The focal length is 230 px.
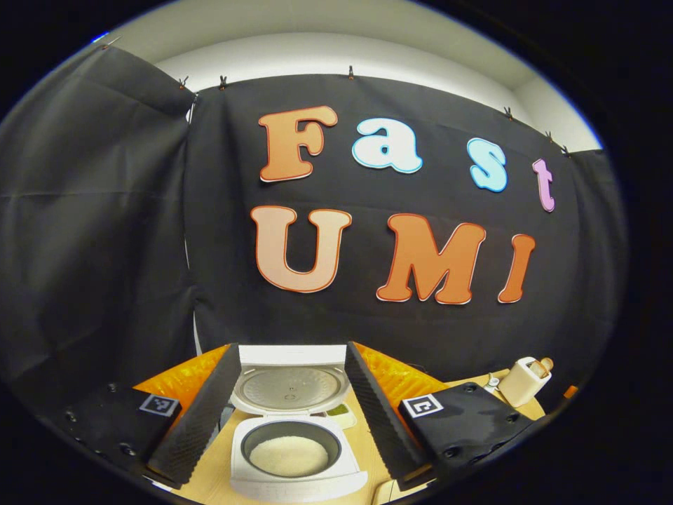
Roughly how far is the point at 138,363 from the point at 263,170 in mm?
860

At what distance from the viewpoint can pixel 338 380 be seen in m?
0.315

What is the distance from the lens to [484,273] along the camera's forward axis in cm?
67.3

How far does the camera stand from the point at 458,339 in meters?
0.706

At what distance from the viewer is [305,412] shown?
1.192 ft

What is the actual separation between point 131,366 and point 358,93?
4.330 feet

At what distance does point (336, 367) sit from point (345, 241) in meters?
0.444

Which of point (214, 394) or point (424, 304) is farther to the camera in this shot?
point (424, 304)

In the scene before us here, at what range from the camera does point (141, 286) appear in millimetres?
487

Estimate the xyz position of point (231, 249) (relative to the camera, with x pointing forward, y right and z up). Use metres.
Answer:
(0.742, -0.375, 0.013)

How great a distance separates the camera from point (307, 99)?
631 mm

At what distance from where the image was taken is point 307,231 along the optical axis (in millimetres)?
678

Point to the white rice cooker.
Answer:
(298, 483)

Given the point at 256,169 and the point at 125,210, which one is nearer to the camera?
the point at 125,210

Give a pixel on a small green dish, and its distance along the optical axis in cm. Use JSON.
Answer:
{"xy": [338, 412], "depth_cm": 51.4}

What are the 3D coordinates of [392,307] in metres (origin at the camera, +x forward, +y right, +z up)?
(0.697, 0.187, -0.200)

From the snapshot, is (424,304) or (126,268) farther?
(424,304)

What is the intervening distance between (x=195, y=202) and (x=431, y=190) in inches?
32.54

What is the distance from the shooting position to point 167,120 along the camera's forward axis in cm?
51.1
